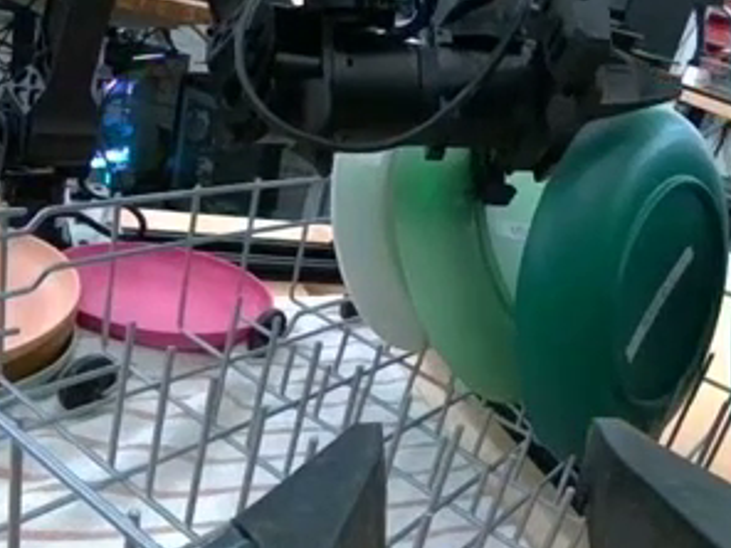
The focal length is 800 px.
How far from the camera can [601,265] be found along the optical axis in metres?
0.485

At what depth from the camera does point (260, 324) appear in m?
0.697

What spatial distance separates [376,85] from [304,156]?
6.0 centimetres

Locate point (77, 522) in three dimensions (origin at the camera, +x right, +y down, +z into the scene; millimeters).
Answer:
(-168, 146, 470)

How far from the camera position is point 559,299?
486mm

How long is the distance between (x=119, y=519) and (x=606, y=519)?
7.79 inches

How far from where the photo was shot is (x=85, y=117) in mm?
711

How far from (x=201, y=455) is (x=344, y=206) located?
204 mm

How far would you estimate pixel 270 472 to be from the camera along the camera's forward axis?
548 mm

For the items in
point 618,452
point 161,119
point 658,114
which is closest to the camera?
point 618,452

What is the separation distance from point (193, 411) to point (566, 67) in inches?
13.84

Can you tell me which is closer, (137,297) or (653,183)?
(653,183)

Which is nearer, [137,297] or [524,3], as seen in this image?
[524,3]

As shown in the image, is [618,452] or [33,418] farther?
[33,418]

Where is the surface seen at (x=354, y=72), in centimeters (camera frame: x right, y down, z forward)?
(-0.5, -10.9, 44.7)

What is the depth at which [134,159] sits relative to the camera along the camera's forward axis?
11.374 ft

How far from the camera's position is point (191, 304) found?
0.718 m

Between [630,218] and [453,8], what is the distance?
16.3 cm

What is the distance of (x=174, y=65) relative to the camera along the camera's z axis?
11.215 ft

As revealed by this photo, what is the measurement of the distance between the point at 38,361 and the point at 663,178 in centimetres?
44.0

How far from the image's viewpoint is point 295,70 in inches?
18.63

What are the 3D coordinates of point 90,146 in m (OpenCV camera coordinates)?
(-0.241, -0.111, 0.728)

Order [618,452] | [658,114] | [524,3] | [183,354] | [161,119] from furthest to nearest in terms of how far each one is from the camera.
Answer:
1. [161,119]
2. [183,354]
3. [658,114]
4. [524,3]
5. [618,452]
